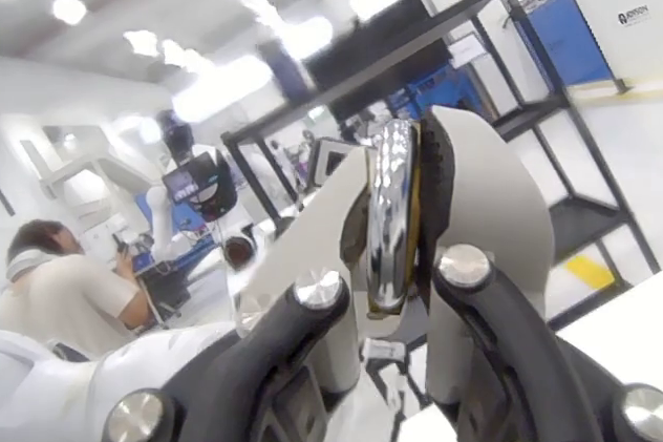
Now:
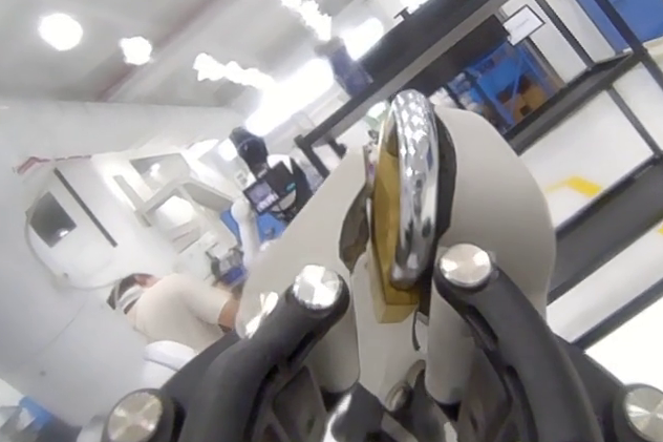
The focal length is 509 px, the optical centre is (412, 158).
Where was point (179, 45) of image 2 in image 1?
[115, 13]
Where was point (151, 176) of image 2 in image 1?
[64, 146]
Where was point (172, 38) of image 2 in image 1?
[109, 4]
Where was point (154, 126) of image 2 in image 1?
[75, 93]
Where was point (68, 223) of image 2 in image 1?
out of view
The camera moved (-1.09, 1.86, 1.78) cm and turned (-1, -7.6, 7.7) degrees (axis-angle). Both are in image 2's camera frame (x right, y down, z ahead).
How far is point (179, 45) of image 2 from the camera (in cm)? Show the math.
Same point in image 1: (115, 13)
Lens distortion: too large to triangulate
Depth by eye ≈ 552.6 cm
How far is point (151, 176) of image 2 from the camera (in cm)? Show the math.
Same point in image 1: (64, 146)
Lens distortion: too large to triangulate
Depth by eye ≈ 588.2 cm
